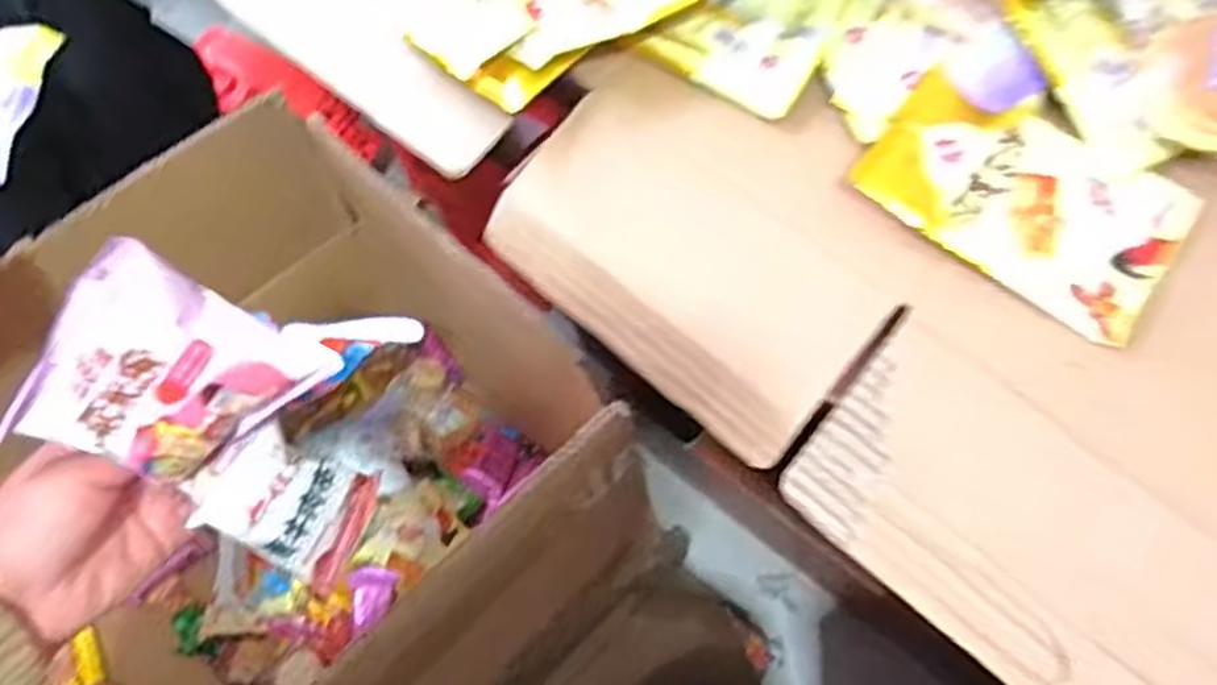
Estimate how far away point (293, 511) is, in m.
0.453
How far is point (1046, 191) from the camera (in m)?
0.442
